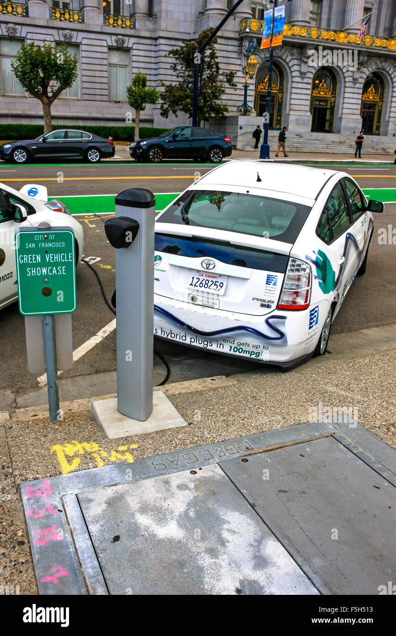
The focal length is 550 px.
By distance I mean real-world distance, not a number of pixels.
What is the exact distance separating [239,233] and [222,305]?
2.17ft

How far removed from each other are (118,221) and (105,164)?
20931mm

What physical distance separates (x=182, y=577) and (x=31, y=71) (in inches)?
1199

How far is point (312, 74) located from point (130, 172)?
31.1m

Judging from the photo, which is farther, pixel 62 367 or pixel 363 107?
pixel 363 107

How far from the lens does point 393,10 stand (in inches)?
1956

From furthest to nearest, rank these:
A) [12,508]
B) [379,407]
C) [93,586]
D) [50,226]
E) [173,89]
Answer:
[173,89]
[379,407]
[50,226]
[12,508]
[93,586]

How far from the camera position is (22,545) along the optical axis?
8.61 feet

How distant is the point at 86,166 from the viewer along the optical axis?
70.6 ft

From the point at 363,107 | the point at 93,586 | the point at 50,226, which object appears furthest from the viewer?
the point at 363,107

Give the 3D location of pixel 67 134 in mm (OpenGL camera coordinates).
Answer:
(-5591, 7843, -23453)

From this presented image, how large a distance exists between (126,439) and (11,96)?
3819cm

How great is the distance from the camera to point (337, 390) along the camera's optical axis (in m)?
4.41

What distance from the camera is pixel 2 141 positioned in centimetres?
3120

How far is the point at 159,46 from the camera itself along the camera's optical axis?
3938cm

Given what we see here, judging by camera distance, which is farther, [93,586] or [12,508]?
[12,508]

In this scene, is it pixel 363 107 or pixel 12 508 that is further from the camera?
pixel 363 107

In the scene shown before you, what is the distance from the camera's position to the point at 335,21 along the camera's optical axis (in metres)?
46.9

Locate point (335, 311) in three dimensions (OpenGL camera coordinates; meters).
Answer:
(1.41, 0.07, -5.60)

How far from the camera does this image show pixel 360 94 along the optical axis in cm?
4616

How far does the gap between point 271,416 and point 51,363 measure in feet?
5.18

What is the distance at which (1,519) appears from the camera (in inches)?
109

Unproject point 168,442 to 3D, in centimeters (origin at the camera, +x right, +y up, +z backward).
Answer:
(-19, -81, -356)
